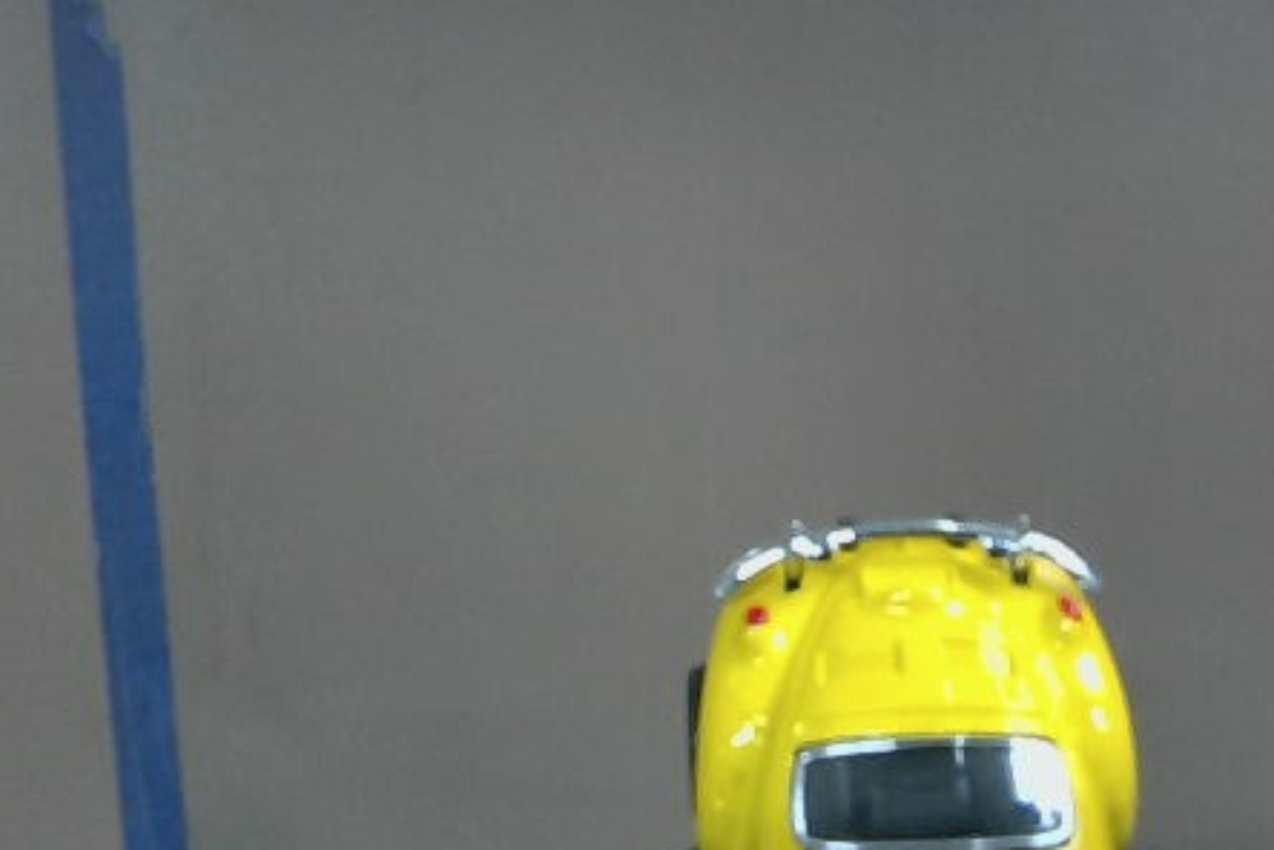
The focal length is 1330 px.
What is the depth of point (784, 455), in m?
0.22
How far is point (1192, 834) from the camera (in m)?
0.24
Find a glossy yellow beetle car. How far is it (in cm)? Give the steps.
Pixel: (913, 745)
Endpoints: (698, 829), (1129, 829)
Span in pixels = 1129 - 698 = 431 px
Real span ≈ 4.4 cm
Distance = focal length * real span / span in pixels = 1330 * 4.4 / 431 = 13.6 cm
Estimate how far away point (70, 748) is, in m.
0.22
